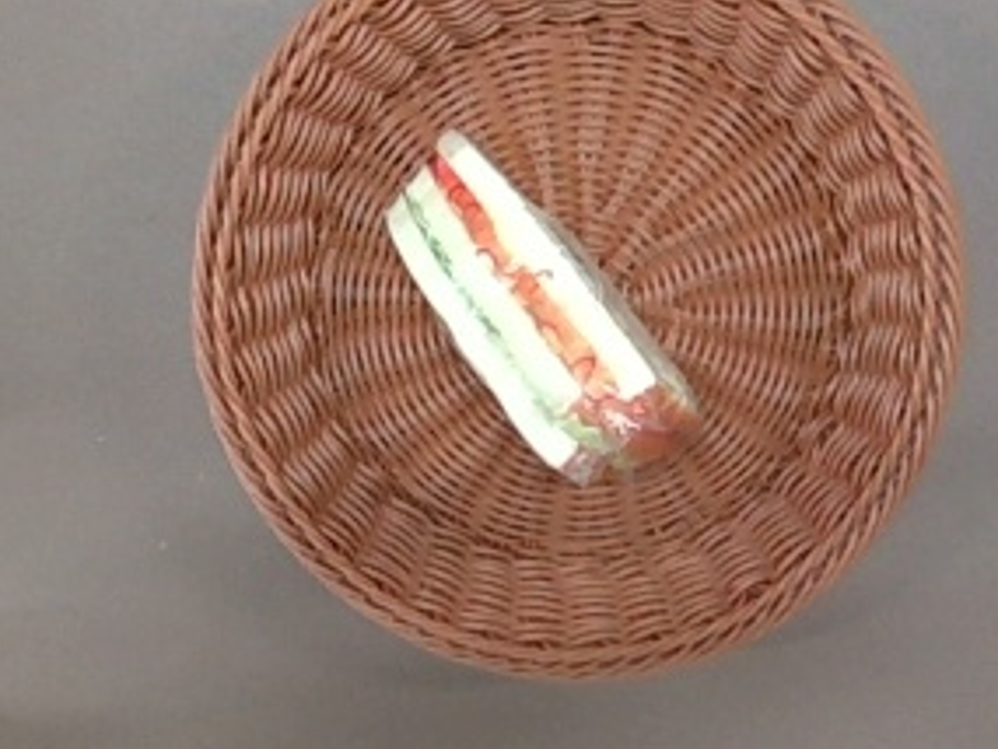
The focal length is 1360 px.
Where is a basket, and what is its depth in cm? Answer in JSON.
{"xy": [309, 369], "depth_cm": 55.7}
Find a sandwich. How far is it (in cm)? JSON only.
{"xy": [530, 313], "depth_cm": 47.1}
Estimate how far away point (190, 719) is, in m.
0.62
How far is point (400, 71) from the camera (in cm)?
52.6
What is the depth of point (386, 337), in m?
0.56
